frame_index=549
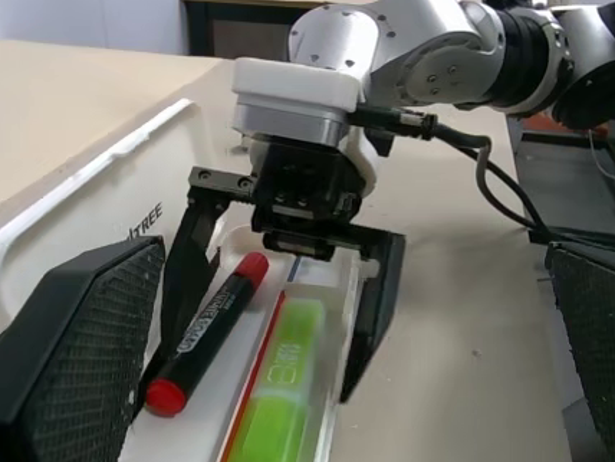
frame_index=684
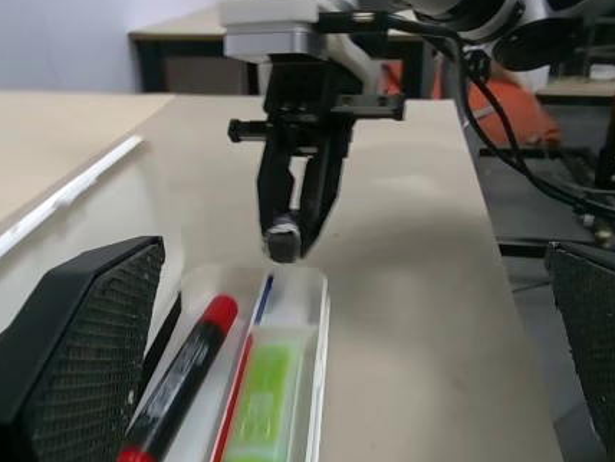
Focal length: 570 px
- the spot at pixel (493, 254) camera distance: 16.0 inches
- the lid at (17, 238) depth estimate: 7.3 inches
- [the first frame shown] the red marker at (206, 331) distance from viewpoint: 11.0 inches
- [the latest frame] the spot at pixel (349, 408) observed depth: 10.5 inches
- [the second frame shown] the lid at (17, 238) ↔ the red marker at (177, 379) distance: 4.4 inches
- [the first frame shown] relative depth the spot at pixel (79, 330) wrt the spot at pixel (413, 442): -7.0 inches
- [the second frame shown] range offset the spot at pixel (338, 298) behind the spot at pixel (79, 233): 5.0 inches
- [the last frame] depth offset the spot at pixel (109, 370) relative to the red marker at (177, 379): -7.4 inches
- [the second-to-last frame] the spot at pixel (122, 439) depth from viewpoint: 3.3 inches
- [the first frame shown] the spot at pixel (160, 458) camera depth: 8.9 inches
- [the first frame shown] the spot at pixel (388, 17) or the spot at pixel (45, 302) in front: the spot at pixel (45, 302)
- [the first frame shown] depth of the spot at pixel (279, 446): 9.1 inches
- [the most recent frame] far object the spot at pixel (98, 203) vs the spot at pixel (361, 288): the spot at pixel (361, 288)
